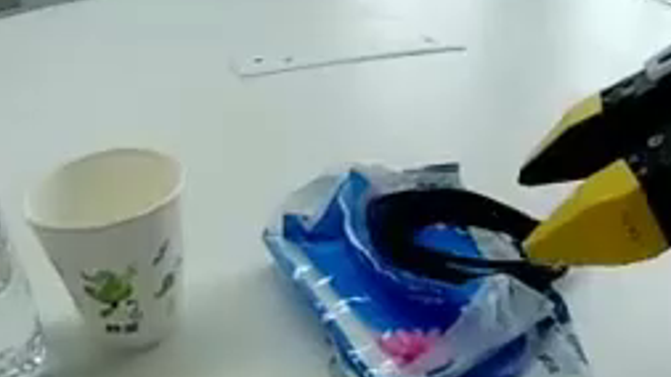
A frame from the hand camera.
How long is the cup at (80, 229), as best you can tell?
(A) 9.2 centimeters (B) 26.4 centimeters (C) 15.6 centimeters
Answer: (A) 9.2 centimeters
